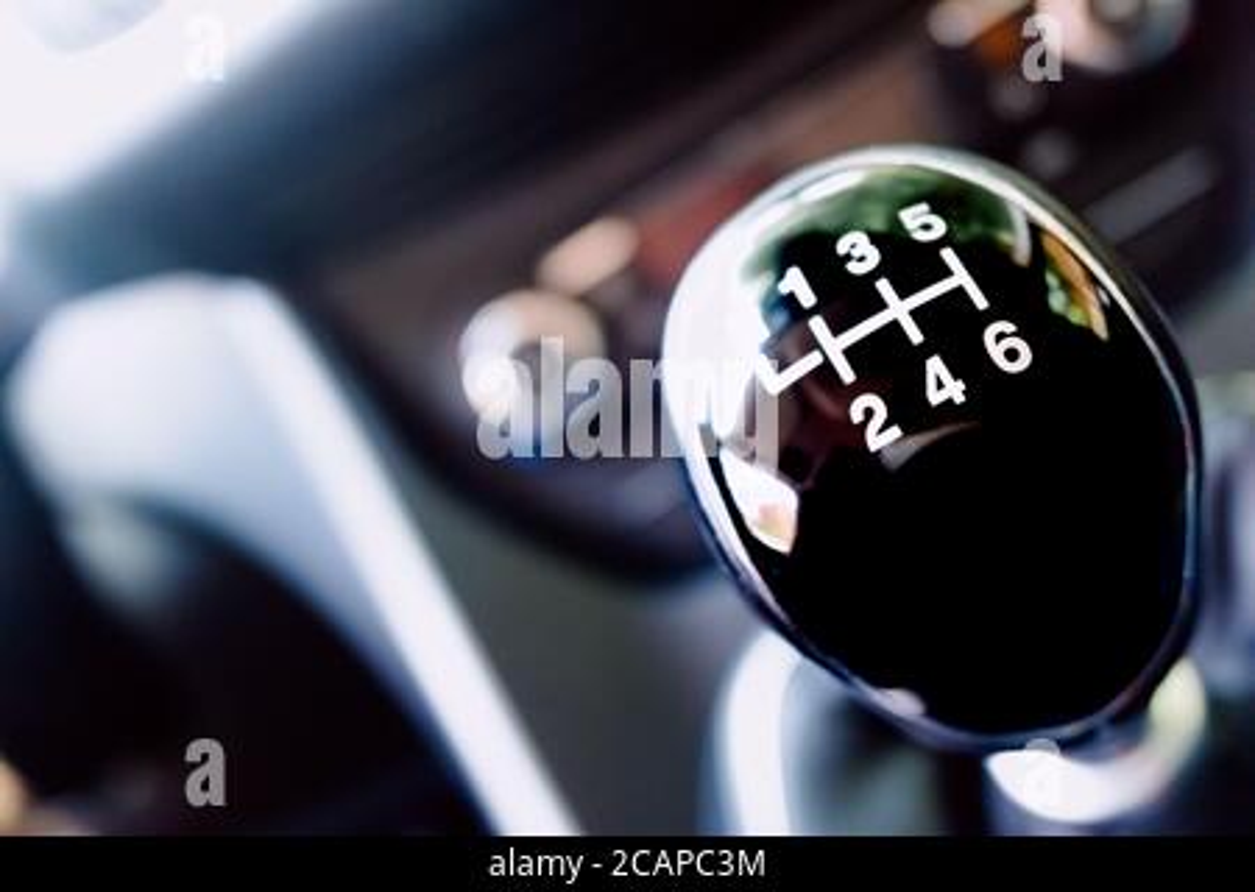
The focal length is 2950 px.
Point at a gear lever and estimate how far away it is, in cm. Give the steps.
Position in the image: (944, 444)
Edges: (782, 182), (1116, 734)
Size in pixels = sqrt((1116 - 782)**2 + (734 - 182)**2) = 645 px
Real size ~ 7.5 cm
Depth = focal length * real size / size in pixels = 2950 * 7.5 / 645 = 34.3 cm
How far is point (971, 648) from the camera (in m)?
0.34
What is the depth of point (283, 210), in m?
0.40
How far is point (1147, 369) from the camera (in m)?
0.34
